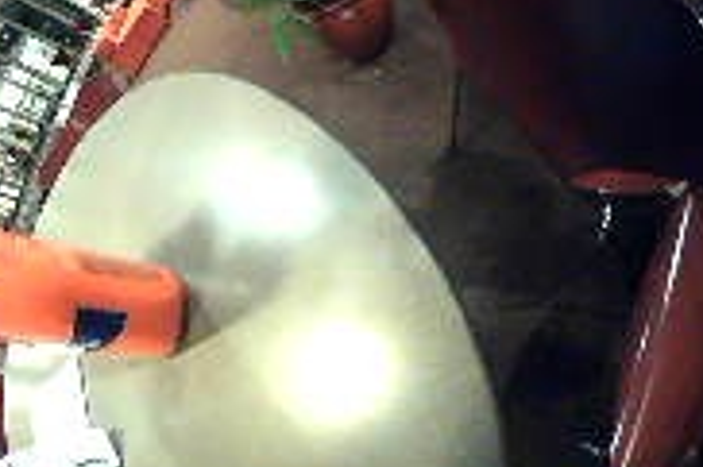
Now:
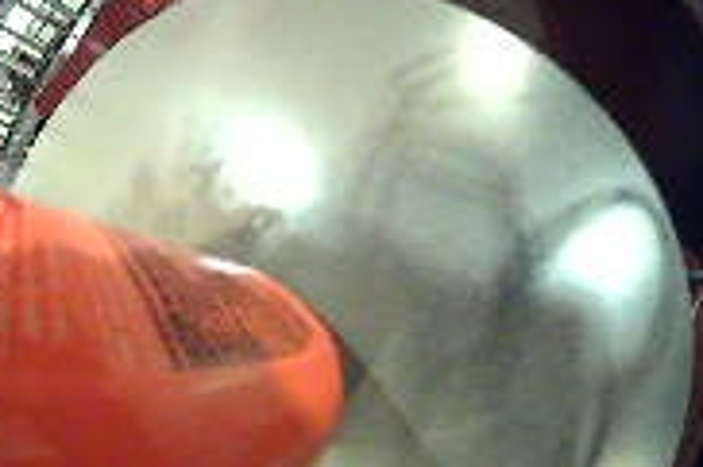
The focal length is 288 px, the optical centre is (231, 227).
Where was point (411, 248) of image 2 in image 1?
[203, 235]
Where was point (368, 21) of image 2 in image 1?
[202, 104]
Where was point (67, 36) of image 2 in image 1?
[58, 107]
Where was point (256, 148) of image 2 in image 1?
[152, 198]
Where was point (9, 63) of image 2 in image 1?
[7, 139]
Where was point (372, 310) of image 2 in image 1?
[190, 270]
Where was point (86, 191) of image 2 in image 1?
[77, 242]
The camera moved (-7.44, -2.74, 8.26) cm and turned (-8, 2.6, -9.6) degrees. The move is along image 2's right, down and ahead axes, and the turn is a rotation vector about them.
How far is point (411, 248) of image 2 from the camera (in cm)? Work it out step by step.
Same point in image 1: (203, 235)
Lens distortion: too large to triangulate
Estimated depth: about 7.7 cm
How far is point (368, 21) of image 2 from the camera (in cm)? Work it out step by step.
Same point in image 1: (202, 104)
Lens distortion: too large to triangulate
Estimated depth: about 10.5 cm
